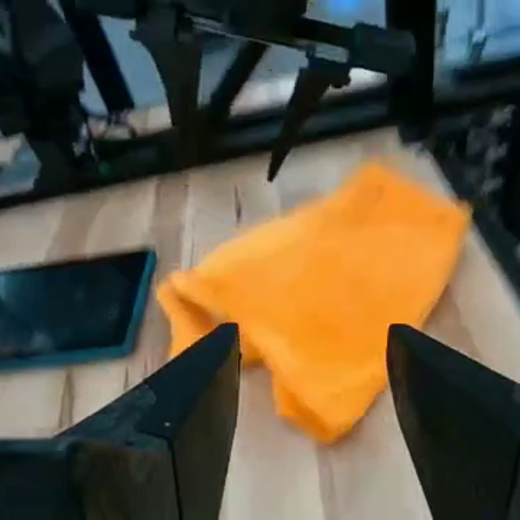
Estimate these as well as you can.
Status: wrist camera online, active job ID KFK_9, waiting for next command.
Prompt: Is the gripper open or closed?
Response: It's open

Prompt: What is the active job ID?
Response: The active job ID is KFK_9.

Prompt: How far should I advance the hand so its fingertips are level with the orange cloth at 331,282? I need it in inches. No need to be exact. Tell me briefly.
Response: 7 inches in the pointing direction.

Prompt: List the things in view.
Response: Orange cloth, dark-screened device, wooden table, black gripper fingers, black robotic equipment

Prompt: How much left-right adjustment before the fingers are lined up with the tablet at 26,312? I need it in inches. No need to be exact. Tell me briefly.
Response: About 8 inches left, I think.

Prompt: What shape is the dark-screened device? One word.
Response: Rectangular

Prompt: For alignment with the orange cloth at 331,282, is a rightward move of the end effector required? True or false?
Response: True

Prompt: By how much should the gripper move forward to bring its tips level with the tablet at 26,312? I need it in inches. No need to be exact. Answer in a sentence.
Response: The tablet at 26,312 is 10 inches ahead.

